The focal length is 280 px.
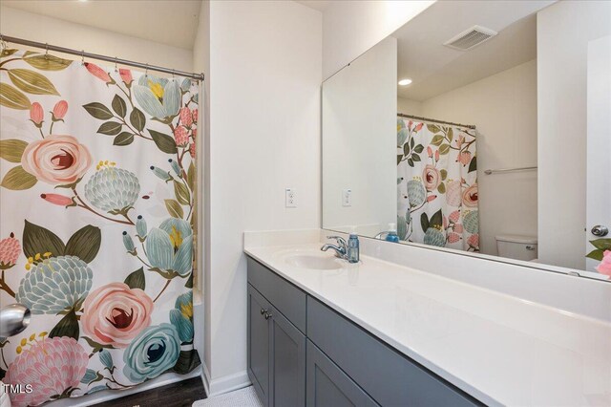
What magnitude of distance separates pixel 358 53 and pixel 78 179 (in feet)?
5.67

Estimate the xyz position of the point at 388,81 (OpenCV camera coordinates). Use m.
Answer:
(0.44, -0.66, 1.50)

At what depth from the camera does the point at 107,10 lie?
197 centimetres

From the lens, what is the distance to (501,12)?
0.98 metres

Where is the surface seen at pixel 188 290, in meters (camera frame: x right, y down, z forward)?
(-0.73, 0.54, 1.73)

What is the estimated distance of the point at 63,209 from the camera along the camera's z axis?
1.46 meters

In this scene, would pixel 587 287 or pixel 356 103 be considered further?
pixel 356 103

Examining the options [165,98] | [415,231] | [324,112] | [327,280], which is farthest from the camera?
[324,112]

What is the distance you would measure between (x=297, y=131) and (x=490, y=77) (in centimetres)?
117

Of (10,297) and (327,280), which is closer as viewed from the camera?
(327,280)

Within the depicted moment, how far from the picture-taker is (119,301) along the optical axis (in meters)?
1.58

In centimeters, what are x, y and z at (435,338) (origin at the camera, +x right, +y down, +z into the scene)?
(30, 31, 64)

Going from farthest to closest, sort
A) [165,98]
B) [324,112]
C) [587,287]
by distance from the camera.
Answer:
[324,112] > [165,98] > [587,287]

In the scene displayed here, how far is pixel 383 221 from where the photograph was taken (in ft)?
4.96

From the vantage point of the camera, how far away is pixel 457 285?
1047mm

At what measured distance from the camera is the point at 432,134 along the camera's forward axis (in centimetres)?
126

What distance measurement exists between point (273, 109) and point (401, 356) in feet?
5.26

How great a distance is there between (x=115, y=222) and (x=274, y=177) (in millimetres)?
947

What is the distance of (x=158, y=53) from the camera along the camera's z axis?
239 cm

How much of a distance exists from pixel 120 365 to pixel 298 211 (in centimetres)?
137

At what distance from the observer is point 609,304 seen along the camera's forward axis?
0.72 m

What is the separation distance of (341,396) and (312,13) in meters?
2.25

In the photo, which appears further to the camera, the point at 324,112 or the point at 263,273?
the point at 324,112
